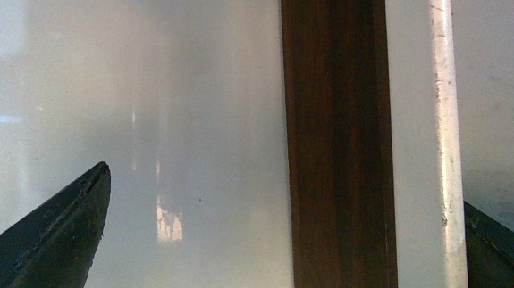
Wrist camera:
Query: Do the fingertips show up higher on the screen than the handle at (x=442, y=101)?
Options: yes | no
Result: no
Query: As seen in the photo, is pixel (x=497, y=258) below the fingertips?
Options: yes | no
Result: yes
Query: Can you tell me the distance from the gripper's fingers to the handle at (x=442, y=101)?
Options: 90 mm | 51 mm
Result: 51 mm
